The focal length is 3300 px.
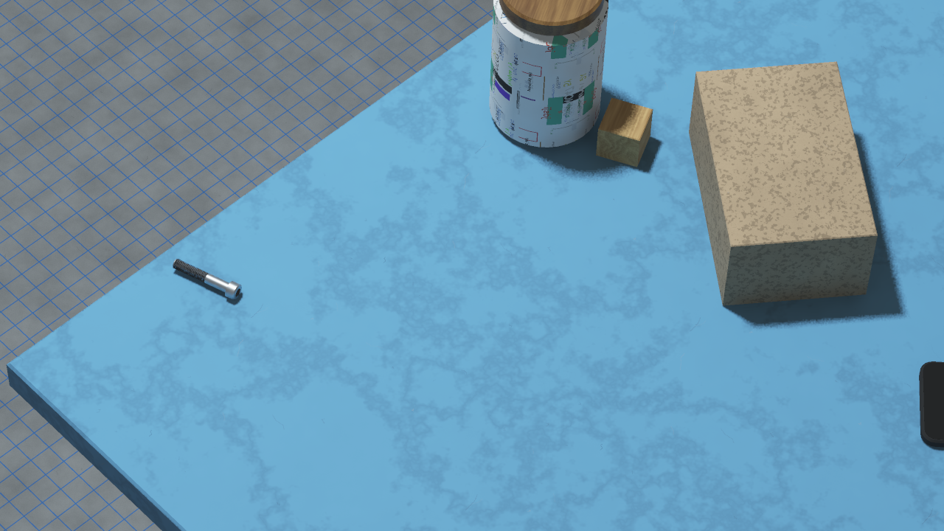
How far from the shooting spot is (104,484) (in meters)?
3.380

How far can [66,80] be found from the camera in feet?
12.145

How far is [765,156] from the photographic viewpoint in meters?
2.388

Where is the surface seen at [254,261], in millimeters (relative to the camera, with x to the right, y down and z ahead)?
(-159, -3, 2411)

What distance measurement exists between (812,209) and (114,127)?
1.455 meters

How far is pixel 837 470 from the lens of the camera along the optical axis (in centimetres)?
231.3

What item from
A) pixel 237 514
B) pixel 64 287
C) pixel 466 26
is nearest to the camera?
pixel 237 514

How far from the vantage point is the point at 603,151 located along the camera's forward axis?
2.470 meters

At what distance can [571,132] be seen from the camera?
246.7 centimetres

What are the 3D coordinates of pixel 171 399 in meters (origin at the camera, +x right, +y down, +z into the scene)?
(-0.213, 0.095, 2.337)

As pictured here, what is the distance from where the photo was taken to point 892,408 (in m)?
2.345

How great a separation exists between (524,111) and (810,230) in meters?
0.241

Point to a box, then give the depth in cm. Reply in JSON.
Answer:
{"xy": [781, 184], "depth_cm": 237.3}

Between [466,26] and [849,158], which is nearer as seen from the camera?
[849,158]

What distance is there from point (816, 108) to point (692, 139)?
0.356 feet

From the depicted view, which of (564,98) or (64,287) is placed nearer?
(564,98)

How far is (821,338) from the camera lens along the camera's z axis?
7.811ft

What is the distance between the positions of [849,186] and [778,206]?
55mm
